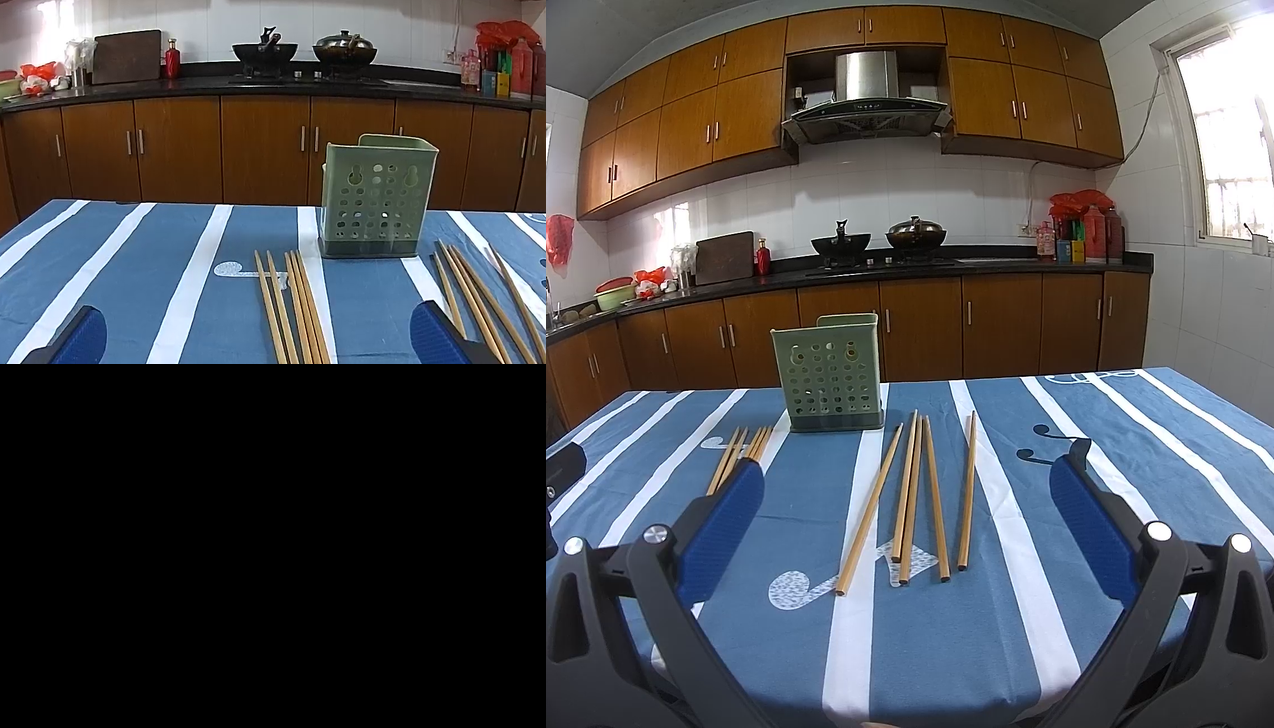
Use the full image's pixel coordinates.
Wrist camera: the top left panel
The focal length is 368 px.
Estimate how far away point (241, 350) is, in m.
0.295
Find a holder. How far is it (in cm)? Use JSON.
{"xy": [376, 199], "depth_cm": 41.3}
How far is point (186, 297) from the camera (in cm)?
36.7
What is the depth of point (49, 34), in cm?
186.7
